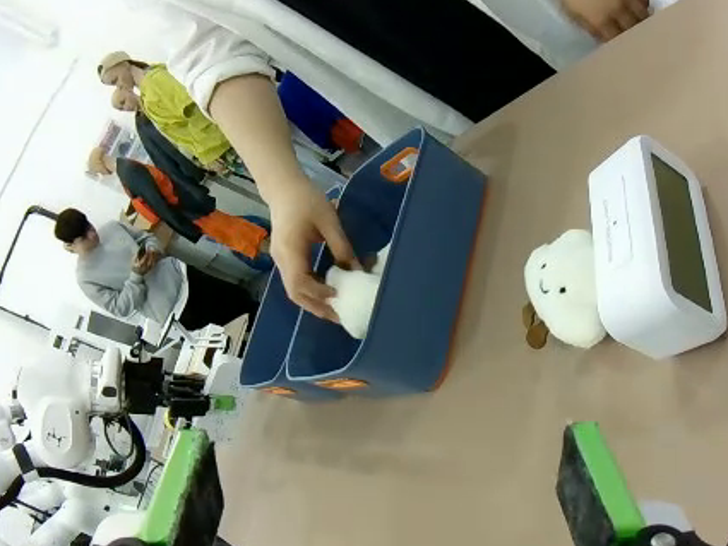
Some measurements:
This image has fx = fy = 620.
Q1. Please tell me the depth of the surface at x=511, y=480 as seen from the camera.
1. 208.7 centimeters 2. 20.9 centimeters 3. 97.0 centimeters 4. 45.0 centimeters
A1. 4

Q2. Please tell me the depth of the surface at x=302, y=391 as seen from the camera.
1. 121.4 centimeters 2. 76.6 centimeters
A2. 2

Q3. Please tell me the depth of the surface at x=571, y=370 as seen from the camera.
1. 22.3 centimeters 2. 44.0 centimeters 3. 11.3 centimeters 4. 5.8 centimeters
A3. 2

Q4. Please tell me the depth of the surface at x=437, y=312 as seen from the camera.
1. 29.3 centimeters 2. 59.0 centimeters 3. 119.0 centimeters
A4. 2

Q5. Please tell me the depth of the surface at x=501, y=322 as seen from the camera.
1. 161.6 centimeters 2. 278.6 centimeters 3. 54.3 centimeters 4. 93.7 centimeters
A5. 3

Q6. Please tell me the depth of the surface at x=89, y=158 as seen from the camera.
1. 1538.1 centimeters 2. 463.9 centimeters 3. 844.8 centimeters 4. 2800.6 centimeters
A6. 2

Q7. how far away is the surface at x=463, y=183 from the camera in this shot
1. 235.6 centimeters 2. 63.4 centimeters 3. 122.3 centimeters 4. 453.9 centimeters
A7. 2

